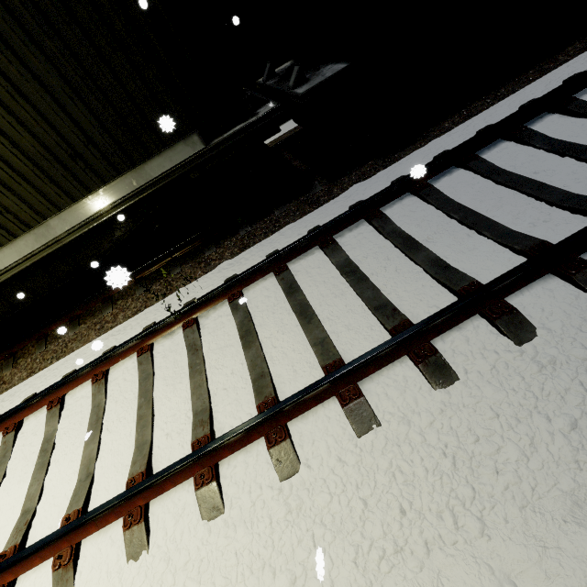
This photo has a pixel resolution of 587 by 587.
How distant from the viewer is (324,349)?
122 inches

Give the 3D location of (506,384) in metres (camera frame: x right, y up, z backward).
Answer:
(1.70, -0.73, -2.34)

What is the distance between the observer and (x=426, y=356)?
2600mm

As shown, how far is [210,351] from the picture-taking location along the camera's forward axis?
3.85 m

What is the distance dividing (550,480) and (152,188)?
5.67 metres

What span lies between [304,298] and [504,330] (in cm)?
208

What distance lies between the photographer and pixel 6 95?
3.74 m

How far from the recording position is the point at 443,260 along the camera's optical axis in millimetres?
3270

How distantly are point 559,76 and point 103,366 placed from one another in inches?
338

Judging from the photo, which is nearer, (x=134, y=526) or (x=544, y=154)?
(x=134, y=526)

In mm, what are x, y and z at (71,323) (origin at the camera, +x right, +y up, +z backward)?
(-4399, -590, -5805)

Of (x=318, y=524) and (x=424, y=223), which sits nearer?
(x=318, y=524)

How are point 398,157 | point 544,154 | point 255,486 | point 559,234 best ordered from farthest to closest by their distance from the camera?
point 398,157
point 544,154
point 559,234
point 255,486

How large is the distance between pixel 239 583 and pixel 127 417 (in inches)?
91.0

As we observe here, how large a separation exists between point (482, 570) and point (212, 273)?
4749mm

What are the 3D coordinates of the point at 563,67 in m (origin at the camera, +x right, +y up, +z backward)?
(4.66, 3.90, -5.06)

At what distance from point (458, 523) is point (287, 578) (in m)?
1.28

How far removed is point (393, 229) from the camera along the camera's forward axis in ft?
12.7

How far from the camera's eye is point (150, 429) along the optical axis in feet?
11.1

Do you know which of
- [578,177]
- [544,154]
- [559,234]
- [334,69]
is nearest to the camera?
[559,234]

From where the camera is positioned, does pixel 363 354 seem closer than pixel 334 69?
Yes

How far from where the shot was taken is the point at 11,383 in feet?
18.0

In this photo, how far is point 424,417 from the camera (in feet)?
7.80
